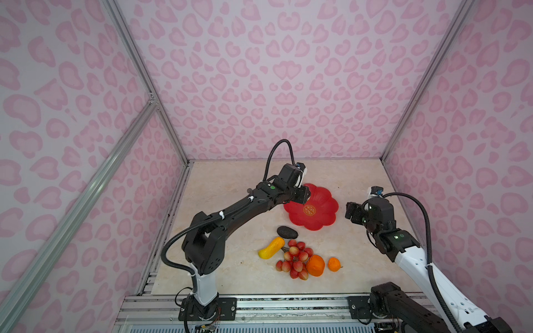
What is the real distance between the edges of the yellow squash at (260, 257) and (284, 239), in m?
0.12
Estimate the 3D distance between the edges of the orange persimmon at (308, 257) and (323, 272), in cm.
7.4
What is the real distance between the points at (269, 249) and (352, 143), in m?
0.77
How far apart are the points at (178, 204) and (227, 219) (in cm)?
67.6
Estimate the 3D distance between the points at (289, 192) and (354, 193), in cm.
52.0
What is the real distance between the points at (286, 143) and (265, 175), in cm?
13.2
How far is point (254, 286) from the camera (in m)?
0.80
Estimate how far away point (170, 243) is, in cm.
42.4
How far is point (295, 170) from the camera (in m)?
0.67
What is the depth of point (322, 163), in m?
1.22
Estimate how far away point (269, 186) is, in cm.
64.0
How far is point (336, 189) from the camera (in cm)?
110.2
